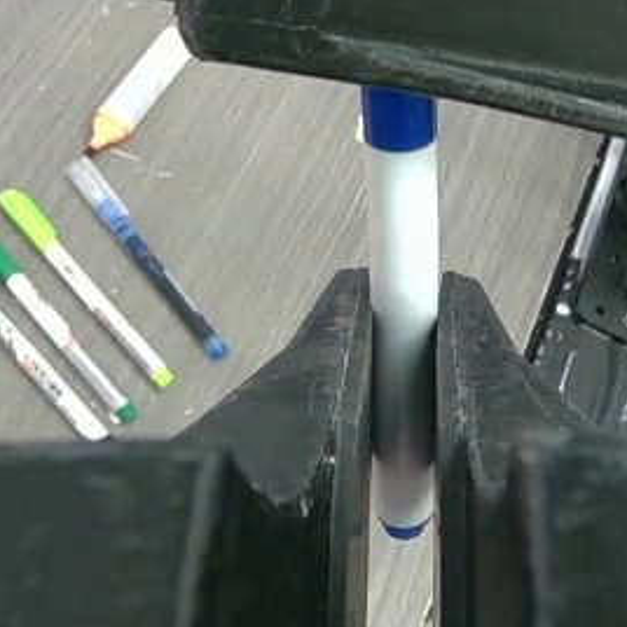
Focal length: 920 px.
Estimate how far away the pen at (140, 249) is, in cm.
53.8
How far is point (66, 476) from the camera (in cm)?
3.4
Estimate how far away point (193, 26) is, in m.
0.079
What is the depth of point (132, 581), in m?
0.032
